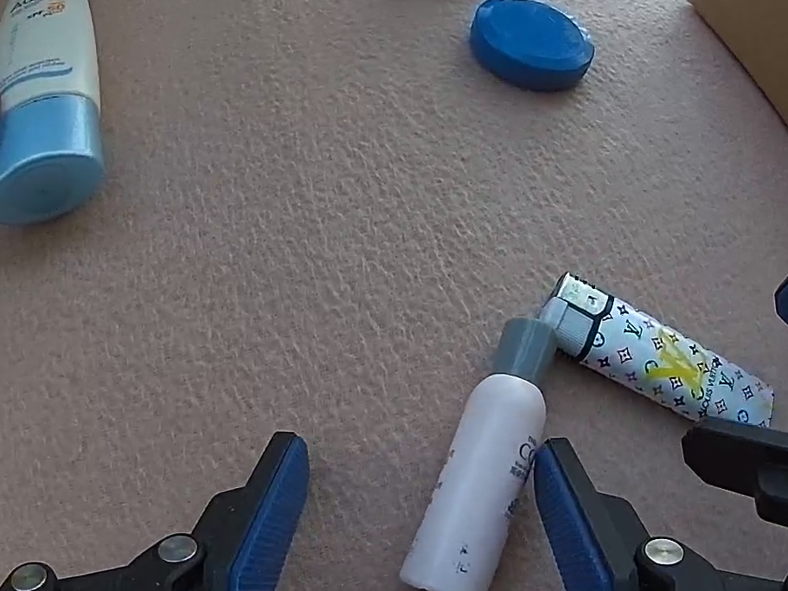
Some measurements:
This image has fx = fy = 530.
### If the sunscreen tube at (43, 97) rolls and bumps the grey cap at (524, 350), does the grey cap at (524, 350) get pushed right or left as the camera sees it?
right

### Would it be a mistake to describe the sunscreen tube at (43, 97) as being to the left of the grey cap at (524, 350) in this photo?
no

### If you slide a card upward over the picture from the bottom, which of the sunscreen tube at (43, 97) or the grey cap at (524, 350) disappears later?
the sunscreen tube

